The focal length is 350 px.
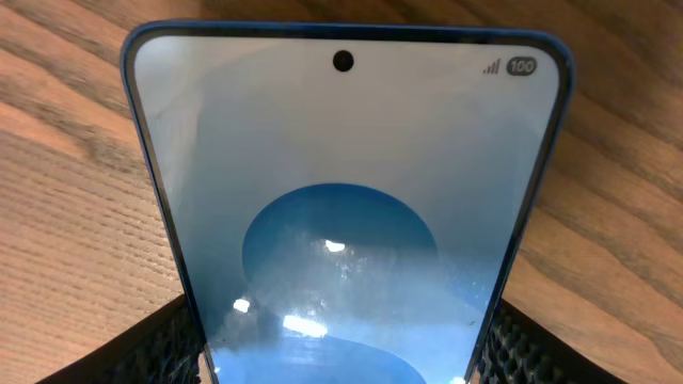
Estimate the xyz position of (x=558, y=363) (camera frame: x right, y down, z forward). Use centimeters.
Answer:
(3.8, 3.1, 6.1)

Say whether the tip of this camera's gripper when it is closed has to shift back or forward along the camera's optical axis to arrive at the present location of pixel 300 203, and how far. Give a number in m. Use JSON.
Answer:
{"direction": "back", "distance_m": 0.022}

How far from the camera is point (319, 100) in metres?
0.064

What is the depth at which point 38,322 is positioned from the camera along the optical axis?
0.116 m

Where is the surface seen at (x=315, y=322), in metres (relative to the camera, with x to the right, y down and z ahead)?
(-0.007, 0.033, 0.088)

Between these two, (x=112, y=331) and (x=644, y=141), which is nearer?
(x=644, y=141)

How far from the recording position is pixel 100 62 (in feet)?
0.264

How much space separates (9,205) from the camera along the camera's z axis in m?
0.097

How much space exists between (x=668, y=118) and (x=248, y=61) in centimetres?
10.3

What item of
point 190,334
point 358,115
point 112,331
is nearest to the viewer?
point 358,115

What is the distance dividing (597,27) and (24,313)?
0.185 meters

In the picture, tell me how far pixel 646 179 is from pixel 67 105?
0.153m

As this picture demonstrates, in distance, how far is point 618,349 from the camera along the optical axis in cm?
12.3

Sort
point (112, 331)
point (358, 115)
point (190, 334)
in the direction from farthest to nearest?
1. point (112, 331)
2. point (190, 334)
3. point (358, 115)

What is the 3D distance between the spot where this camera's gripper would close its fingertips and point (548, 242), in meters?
0.065

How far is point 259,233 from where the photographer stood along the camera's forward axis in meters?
0.077

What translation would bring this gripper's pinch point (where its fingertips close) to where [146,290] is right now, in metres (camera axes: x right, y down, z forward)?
(-0.062, -0.002, 0.015)

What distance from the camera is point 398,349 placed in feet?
0.298

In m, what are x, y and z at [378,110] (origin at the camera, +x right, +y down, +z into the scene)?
(0.006, -0.015, 0.064)

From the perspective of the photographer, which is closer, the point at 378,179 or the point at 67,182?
the point at 378,179

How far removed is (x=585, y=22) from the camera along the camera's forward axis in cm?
7.8

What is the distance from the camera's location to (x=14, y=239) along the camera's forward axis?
0.101 m

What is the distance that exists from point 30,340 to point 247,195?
11.2 centimetres

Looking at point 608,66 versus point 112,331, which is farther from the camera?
point 112,331

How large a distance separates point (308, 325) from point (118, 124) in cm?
7.0

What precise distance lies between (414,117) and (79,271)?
11.1 cm

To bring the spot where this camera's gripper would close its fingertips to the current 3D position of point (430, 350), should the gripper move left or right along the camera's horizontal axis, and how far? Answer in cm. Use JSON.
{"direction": "right", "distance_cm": 2.4}
